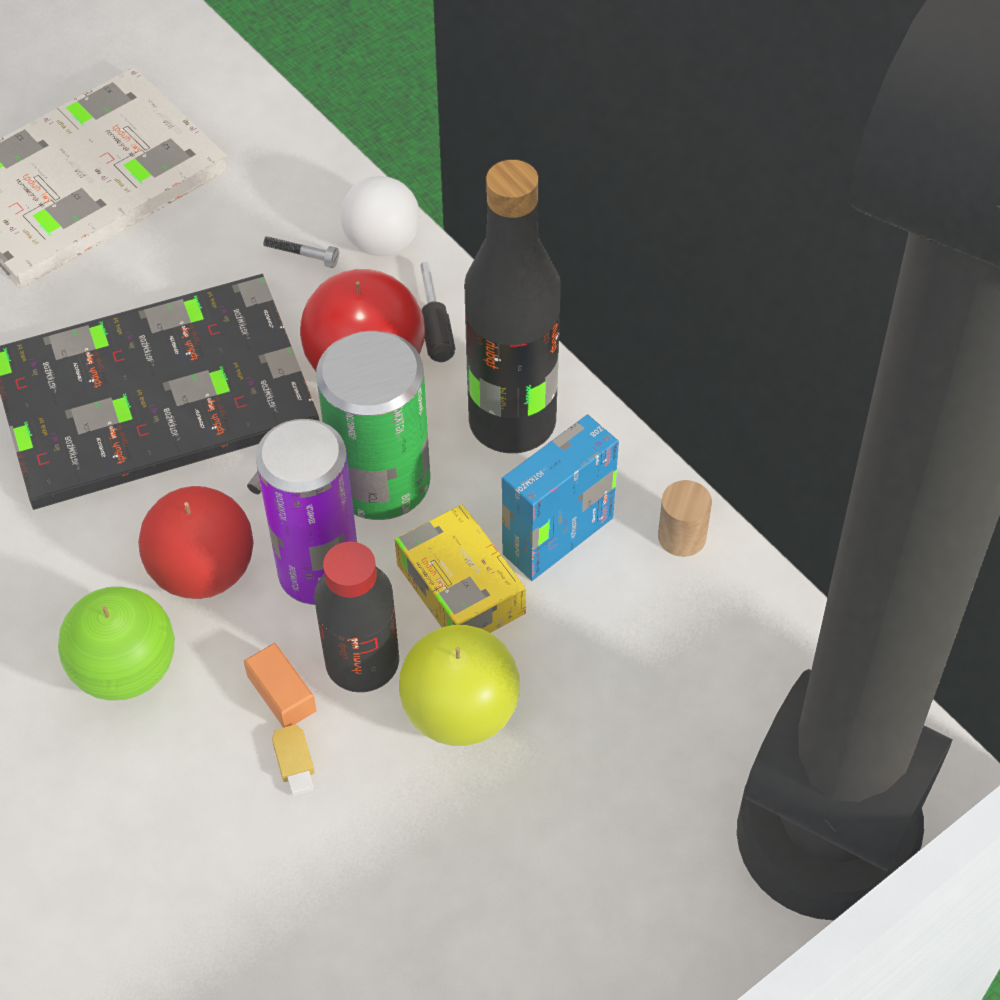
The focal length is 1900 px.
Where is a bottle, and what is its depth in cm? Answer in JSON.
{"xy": [512, 319], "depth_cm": 116.1}
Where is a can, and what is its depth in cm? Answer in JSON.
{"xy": [305, 500], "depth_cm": 110.8}
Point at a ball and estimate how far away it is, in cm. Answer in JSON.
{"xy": [380, 216], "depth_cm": 133.2}
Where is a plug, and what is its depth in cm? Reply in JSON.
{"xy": [294, 758], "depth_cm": 113.8}
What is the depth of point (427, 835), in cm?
111.9
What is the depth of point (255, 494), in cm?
125.8
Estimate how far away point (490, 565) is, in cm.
118.7
